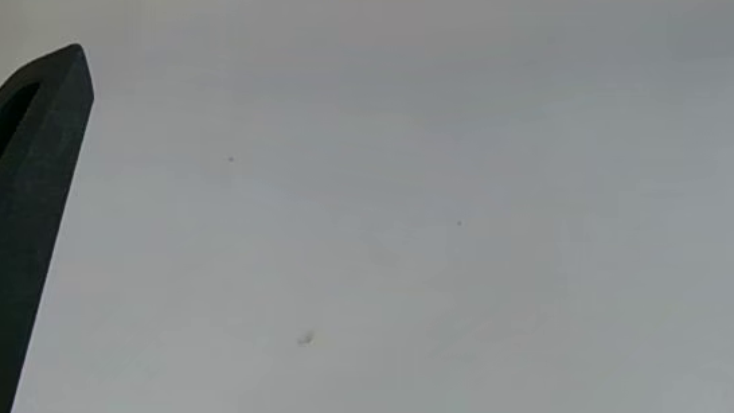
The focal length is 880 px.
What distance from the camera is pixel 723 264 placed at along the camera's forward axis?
13.46 inches

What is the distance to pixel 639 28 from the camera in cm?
41.0

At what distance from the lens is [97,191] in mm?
326

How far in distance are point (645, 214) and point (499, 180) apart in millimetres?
58

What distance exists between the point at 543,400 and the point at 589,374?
0.020 metres

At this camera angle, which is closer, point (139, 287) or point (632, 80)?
point (139, 287)

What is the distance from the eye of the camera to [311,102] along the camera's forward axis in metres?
0.363

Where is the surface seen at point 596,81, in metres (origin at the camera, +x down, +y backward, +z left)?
(-0.055, -0.388, -0.099)

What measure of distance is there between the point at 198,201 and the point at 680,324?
0.595 feet

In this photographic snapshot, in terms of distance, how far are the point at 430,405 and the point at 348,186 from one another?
9.1 cm

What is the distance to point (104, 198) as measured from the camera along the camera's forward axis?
32.4 centimetres

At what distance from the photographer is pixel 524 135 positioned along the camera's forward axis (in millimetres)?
366

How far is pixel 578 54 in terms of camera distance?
39.6cm

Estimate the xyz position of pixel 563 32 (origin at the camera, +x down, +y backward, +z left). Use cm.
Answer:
(-8.0, -40.3, -8.9)

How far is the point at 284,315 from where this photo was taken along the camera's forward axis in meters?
0.307

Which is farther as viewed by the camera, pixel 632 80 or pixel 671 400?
pixel 632 80

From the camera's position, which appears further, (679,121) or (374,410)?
(679,121)

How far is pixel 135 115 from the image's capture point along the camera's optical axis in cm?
34.9

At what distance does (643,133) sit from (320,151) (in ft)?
0.447

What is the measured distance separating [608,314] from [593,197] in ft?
0.167

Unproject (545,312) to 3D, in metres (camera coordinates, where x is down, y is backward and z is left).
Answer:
(0.037, -0.320, -0.062)
